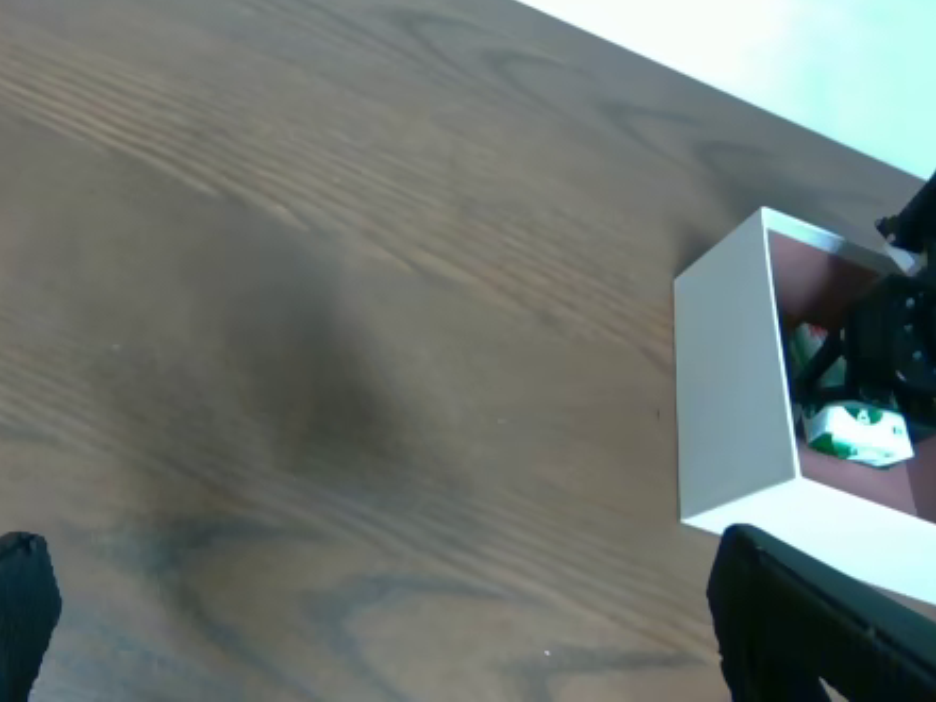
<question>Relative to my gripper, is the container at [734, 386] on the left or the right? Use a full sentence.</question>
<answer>The container at [734, 386] lies to the gripper's right.</answer>
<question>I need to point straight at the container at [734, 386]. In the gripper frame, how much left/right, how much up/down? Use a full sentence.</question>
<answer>Shift 0.219 metres to the right and 0.144 metres down.</answer>
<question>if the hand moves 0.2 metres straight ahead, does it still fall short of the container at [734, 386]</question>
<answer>Yes.</answer>
